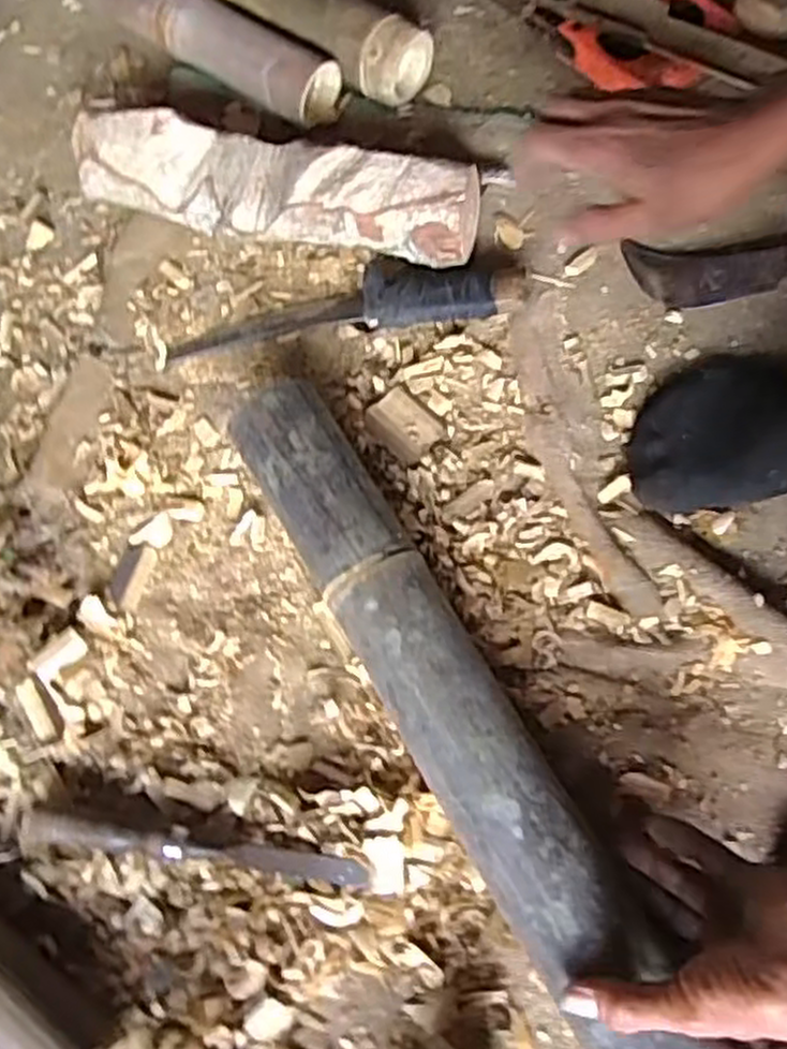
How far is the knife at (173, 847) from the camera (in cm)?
55.2
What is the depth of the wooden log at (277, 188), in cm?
66.6
